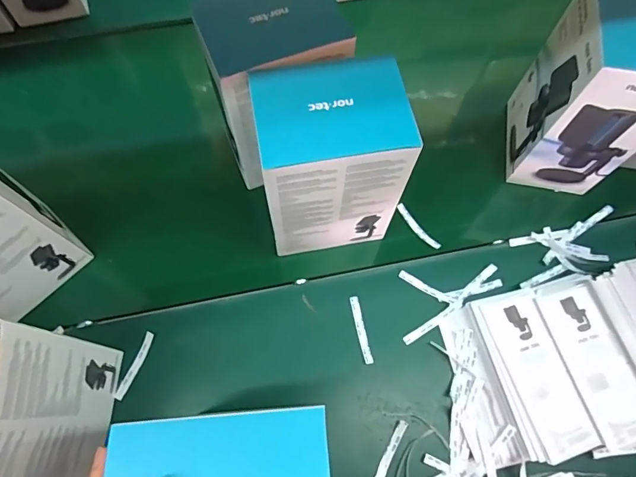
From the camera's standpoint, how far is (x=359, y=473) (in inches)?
19.45

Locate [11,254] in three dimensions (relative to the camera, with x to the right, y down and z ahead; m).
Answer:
(-0.338, 0.017, 0.476)

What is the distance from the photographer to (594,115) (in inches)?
19.14

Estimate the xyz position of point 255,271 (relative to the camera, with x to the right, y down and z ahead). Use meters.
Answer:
(-0.102, 0.054, 0.701)

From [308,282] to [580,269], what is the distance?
0.367 m

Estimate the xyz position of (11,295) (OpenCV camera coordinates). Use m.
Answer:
(-0.366, 0.068, 0.515)

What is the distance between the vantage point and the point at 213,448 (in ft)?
0.951

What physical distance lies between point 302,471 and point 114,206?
0.453 meters

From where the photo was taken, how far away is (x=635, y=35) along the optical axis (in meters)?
0.442

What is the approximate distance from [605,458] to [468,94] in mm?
1441

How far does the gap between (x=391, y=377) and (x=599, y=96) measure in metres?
0.393

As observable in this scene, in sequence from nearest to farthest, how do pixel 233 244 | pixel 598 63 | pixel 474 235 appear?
pixel 598 63, pixel 233 244, pixel 474 235

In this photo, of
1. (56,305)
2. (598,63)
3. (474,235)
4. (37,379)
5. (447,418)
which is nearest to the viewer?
(37,379)

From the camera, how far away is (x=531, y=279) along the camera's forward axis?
57.9cm

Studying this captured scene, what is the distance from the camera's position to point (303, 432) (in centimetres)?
29.4

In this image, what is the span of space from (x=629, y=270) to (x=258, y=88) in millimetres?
509

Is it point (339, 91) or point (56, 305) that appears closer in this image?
point (339, 91)

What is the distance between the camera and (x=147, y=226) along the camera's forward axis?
622 mm

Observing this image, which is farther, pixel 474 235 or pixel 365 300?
pixel 474 235

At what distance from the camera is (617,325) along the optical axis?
51.0cm

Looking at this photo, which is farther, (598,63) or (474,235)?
(474,235)

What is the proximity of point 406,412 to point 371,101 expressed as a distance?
361mm

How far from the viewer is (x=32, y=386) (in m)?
0.350
